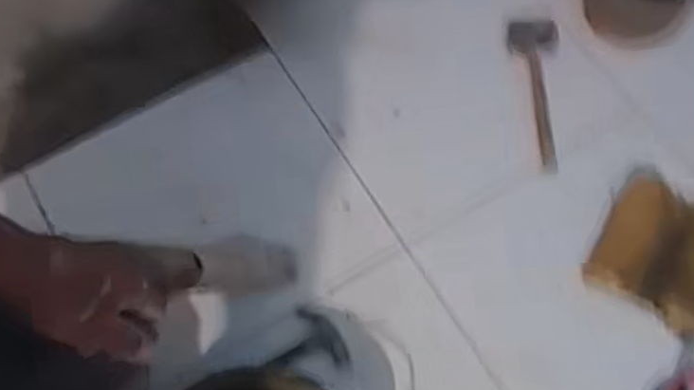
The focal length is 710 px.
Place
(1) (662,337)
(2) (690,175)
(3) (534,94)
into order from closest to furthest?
(1) (662,337)
(2) (690,175)
(3) (534,94)

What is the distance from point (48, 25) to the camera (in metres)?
1.386

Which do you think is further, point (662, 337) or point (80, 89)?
point (80, 89)

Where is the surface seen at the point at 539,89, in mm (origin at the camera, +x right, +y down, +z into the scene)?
(367, -199, 1329)

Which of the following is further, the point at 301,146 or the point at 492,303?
the point at 301,146

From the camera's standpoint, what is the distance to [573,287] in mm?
1140

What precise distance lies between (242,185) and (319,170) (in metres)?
0.141

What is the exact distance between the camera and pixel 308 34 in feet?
4.672

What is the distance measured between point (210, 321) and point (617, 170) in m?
0.767

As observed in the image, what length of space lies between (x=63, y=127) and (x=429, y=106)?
2.252 feet

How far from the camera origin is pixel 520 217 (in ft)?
4.019

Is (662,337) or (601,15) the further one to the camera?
(601,15)

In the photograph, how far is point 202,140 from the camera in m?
1.362

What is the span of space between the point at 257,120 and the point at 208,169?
13.1cm

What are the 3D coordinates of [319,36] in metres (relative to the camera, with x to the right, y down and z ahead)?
(-0.047, -0.304, 1.422)

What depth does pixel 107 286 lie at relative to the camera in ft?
1.617

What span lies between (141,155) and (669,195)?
0.944 metres

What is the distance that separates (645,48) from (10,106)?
3.912 feet

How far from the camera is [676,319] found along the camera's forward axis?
106.6cm

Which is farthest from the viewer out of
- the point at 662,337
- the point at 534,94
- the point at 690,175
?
the point at 534,94

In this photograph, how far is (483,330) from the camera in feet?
3.786

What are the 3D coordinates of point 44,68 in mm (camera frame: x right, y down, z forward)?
(-550, -227, 1409)

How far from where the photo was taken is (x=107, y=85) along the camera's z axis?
55.86 inches
